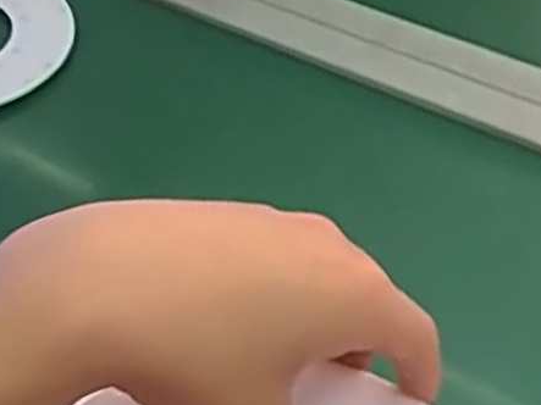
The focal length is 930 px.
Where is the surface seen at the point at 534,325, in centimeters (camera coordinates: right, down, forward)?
(18.8, 8.8, 69.0)

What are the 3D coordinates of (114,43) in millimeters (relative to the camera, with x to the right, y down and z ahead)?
(-122, -124, 717)

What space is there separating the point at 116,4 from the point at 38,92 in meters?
0.125

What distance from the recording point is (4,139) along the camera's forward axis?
2.122 feet

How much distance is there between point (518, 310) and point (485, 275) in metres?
0.034

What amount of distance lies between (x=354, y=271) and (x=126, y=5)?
0.509 metres

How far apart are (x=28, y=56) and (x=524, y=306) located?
406 mm

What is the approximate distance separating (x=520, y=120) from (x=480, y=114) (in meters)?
0.028

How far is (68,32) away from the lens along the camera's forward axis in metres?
0.714

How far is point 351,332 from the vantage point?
0.989 ft

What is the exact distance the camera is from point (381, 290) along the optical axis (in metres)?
0.305

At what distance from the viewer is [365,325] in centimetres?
30.3

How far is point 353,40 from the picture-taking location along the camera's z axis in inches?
28.44

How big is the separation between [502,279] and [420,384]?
355 mm

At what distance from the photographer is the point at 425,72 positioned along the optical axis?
2.317 feet

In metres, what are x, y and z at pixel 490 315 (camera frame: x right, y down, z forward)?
(0.159, 0.082, 0.696)

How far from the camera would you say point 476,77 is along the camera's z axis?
27.91 inches

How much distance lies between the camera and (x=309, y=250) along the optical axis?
0.290 m
